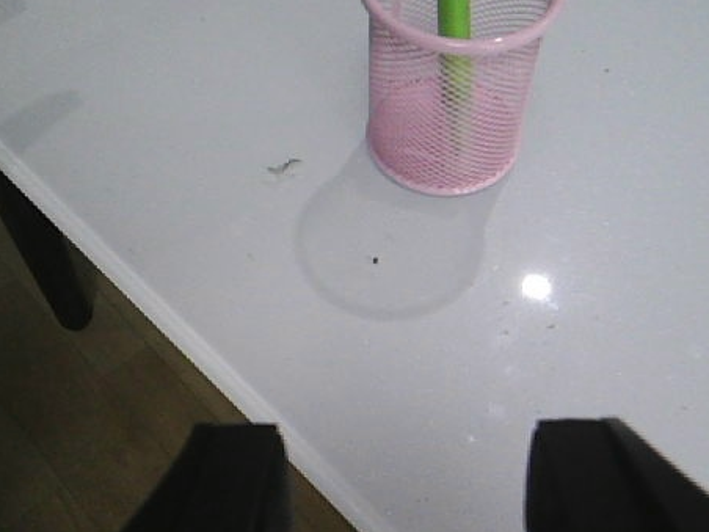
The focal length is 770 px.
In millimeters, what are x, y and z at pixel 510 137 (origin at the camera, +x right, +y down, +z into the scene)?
(76, -63, 375)

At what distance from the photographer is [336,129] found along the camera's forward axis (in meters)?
0.417

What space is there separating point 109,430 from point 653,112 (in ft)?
3.193

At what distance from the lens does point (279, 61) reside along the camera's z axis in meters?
0.447

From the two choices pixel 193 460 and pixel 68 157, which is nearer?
pixel 193 460

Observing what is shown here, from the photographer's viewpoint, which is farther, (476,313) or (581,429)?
(476,313)

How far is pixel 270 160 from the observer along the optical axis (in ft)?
1.333

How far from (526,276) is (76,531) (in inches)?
36.79

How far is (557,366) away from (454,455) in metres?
0.063

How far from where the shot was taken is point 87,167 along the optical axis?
40.5 cm

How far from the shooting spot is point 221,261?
14.65 inches

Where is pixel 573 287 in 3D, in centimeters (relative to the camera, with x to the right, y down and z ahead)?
(10.3, 1.0, 36.0)

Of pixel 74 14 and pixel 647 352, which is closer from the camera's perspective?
pixel 647 352

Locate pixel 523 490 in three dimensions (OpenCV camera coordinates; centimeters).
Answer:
(6.8, 9.0, 30.8)

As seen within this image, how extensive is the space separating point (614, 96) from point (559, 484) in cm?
37.5

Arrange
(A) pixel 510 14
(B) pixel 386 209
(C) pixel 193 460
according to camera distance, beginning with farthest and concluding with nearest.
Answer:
(B) pixel 386 209 → (A) pixel 510 14 → (C) pixel 193 460

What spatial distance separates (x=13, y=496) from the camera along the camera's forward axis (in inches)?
44.04

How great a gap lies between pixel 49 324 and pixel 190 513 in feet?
4.169

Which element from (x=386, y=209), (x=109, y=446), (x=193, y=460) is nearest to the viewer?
(x=193, y=460)

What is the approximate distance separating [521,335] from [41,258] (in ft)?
2.858

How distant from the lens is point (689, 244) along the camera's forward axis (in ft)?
1.224

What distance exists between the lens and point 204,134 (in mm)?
417

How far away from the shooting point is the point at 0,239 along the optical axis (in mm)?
1364
